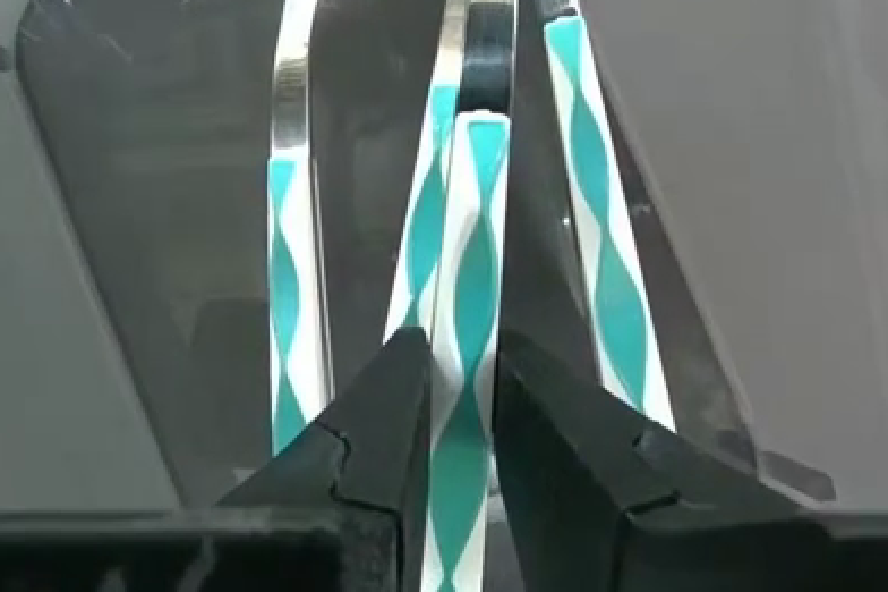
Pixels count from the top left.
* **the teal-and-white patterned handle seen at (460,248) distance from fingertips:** 19 mm
